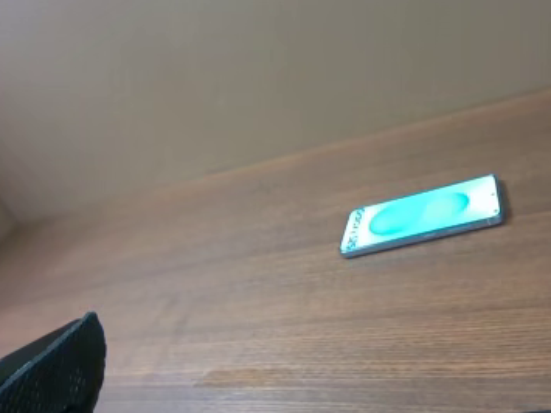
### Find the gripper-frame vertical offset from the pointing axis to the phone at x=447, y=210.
151 millimeters down

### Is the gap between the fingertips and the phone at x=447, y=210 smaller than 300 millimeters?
no

